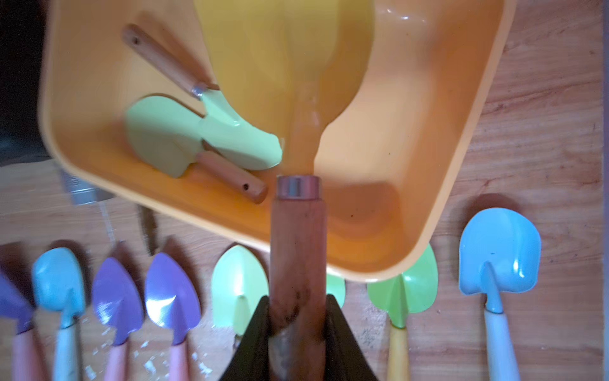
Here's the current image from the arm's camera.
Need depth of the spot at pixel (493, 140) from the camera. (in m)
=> About 0.212 m.
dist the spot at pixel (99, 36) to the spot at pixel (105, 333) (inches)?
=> I'd say 13.5 in.
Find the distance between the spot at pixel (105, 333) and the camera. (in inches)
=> The spot at pixel (105, 333) sits about 11.5 in away.
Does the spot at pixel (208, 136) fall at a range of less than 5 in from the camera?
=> no
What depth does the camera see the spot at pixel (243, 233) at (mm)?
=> Somewhere near 179 mm.
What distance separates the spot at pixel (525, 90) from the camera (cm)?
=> About 20.5 cm.
